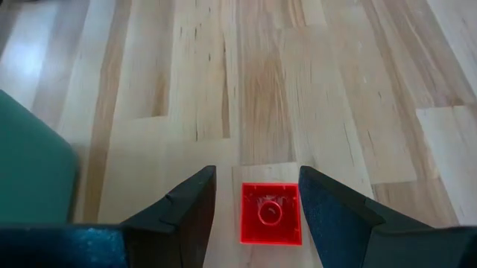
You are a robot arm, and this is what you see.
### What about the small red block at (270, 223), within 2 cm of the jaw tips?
no

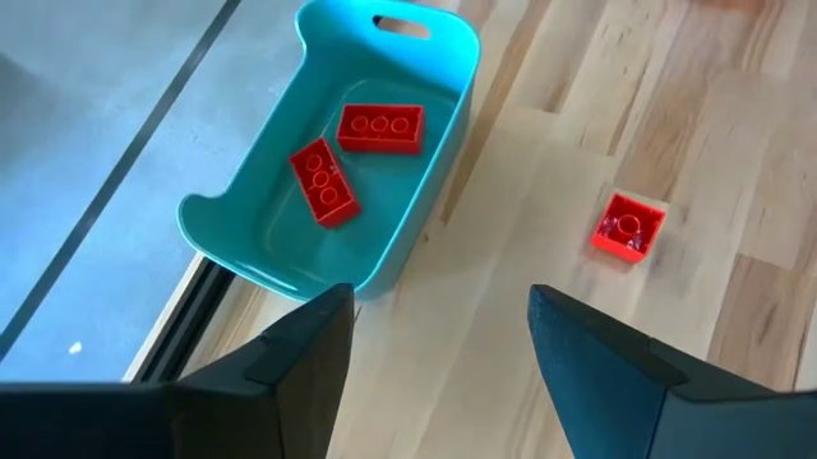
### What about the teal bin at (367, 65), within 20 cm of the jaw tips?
no

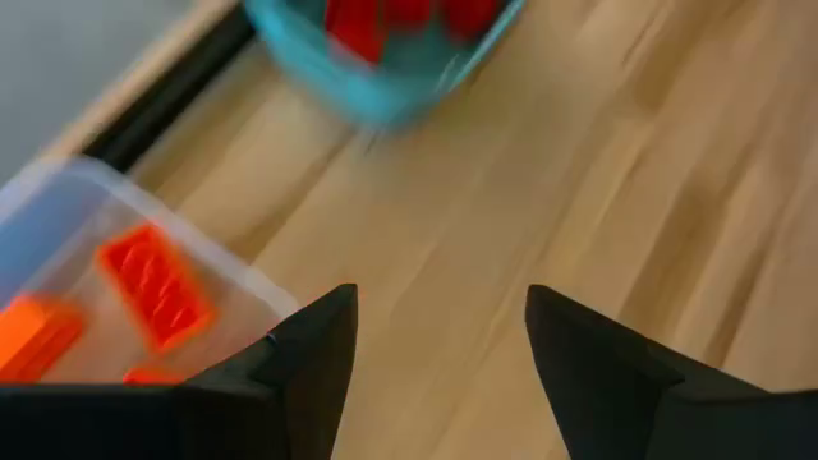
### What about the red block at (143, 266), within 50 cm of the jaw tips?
yes

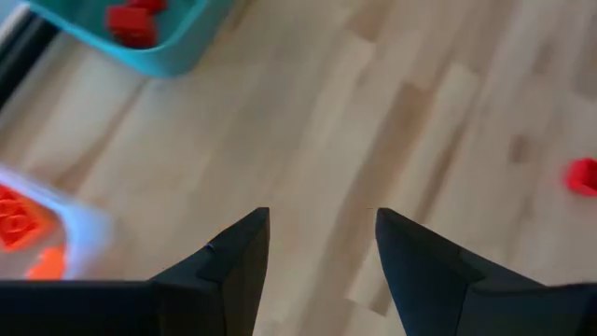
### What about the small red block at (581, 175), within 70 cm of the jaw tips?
yes

